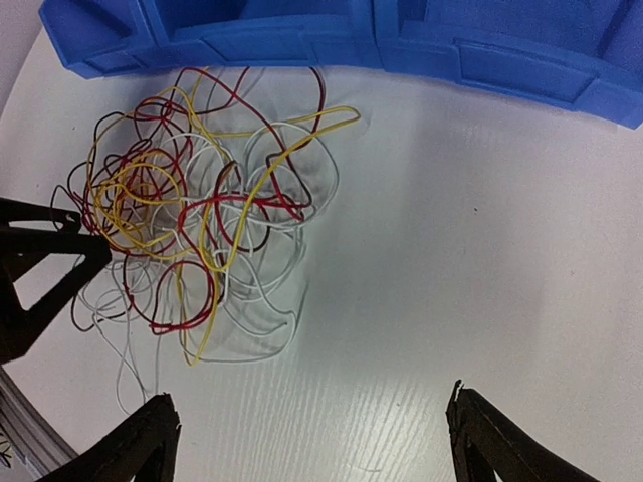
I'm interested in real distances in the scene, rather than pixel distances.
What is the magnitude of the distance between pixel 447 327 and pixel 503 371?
4.1 cm

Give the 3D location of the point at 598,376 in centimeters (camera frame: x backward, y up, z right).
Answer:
(-13.9, -7.6, 16.1)

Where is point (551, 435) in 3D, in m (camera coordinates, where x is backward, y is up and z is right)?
(-0.143, -0.110, 0.134)

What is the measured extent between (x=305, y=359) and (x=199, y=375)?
0.079 m

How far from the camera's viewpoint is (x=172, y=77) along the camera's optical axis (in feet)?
0.865

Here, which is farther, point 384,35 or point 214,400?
point 214,400

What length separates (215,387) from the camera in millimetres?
210

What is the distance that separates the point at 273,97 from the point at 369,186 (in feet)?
0.313

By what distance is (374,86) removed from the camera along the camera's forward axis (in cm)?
20.4

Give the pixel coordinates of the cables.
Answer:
[190,221]

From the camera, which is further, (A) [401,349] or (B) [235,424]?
(B) [235,424]

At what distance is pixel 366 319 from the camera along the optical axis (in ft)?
0.613

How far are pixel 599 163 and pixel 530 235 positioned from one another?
68 millimetres

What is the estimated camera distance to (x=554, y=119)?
0.165 meters

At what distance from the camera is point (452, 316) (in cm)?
17.3

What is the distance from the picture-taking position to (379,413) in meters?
0.177

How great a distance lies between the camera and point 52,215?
208 millimetres

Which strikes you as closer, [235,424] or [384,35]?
[384,35]
